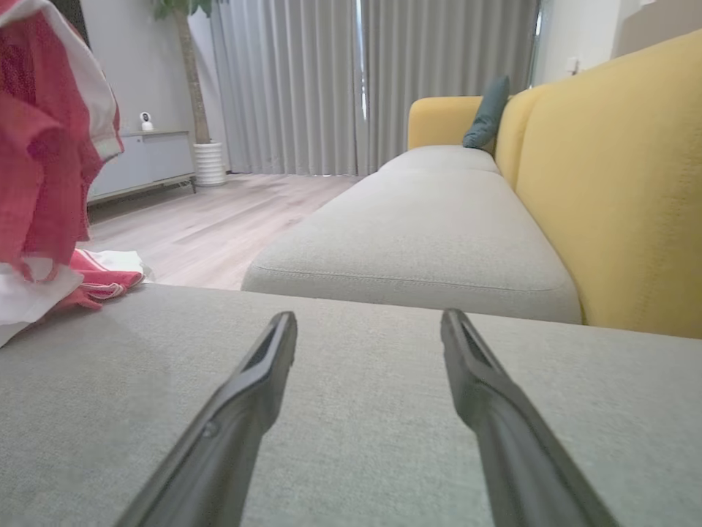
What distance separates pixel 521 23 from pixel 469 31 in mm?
418

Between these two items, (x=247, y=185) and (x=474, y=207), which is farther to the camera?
(x=247, y=185)

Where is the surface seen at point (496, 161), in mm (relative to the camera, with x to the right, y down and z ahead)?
(814, -570, 2036)

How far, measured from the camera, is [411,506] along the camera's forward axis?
166 millimetres

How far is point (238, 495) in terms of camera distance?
65mm

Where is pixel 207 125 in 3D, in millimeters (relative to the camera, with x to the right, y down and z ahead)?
(-1326, -1270, 3473)

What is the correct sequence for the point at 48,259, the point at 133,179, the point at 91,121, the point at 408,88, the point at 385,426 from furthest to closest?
the point at 408,88
the point at 133,179
the point at 48,259
the point at 91,121
the point at 385,426

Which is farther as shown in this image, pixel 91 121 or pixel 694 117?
pixel 694 117

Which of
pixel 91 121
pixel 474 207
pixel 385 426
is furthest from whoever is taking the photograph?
pixel 474 207

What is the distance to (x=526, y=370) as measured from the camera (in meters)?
0.262

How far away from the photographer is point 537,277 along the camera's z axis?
0.529 metres

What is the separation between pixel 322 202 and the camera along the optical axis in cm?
270.0

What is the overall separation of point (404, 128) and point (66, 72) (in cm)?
356.8

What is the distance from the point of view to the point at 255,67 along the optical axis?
3783mm

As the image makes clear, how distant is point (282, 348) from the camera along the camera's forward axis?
0.094 meters

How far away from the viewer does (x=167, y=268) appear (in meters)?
1.558

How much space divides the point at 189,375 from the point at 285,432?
10.3cm

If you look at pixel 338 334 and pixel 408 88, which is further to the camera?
pixel 408 88

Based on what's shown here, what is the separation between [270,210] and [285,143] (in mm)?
1764

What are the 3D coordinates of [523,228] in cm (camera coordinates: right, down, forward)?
(35.0, -7.1, 72.2)

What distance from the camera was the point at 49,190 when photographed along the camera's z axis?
1.067 ft

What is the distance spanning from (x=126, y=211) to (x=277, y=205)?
1.043 meters

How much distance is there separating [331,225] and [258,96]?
3.670m
